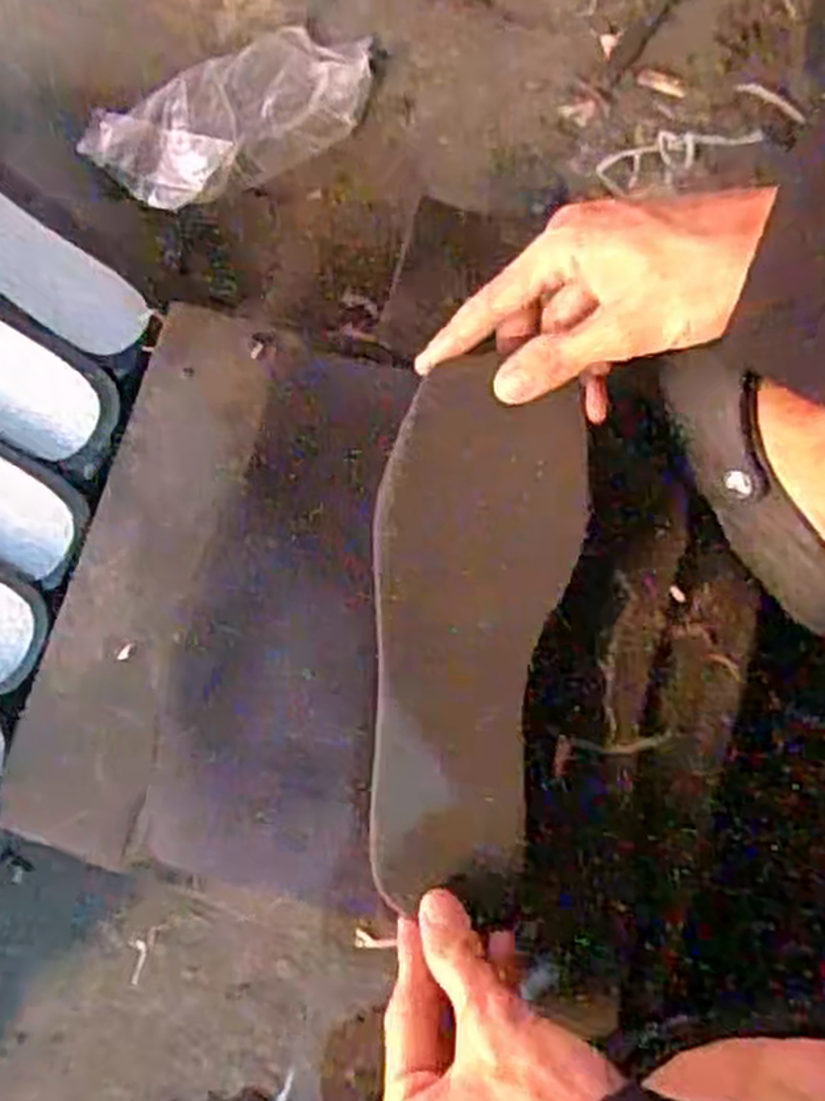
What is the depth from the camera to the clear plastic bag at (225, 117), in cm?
66.1
